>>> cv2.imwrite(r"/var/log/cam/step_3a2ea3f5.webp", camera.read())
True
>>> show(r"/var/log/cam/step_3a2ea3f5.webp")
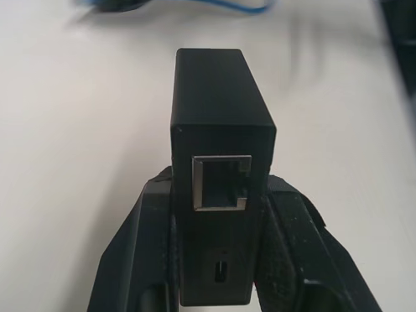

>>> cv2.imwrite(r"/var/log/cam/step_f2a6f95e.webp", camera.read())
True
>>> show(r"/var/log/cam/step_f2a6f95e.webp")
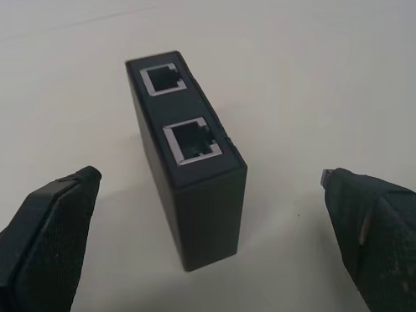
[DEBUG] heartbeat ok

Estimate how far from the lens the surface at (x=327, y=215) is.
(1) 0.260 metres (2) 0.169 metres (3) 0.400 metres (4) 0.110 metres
4
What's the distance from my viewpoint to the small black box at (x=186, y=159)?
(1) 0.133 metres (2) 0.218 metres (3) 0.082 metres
3
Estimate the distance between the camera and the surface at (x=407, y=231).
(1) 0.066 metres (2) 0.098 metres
1
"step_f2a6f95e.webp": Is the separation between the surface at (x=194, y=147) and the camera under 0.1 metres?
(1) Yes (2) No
1
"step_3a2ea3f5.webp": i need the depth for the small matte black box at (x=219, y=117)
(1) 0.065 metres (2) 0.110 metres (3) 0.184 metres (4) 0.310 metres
1
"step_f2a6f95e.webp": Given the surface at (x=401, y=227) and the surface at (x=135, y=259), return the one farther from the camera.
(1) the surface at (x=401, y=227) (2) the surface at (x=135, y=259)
2
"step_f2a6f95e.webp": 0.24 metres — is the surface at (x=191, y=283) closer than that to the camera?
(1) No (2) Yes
2
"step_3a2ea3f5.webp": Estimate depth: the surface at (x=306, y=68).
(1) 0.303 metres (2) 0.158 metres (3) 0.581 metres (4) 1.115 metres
1
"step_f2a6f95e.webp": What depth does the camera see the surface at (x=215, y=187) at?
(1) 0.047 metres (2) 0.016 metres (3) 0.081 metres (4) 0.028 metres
3
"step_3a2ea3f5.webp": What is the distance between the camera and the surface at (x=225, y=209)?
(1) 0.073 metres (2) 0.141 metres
1
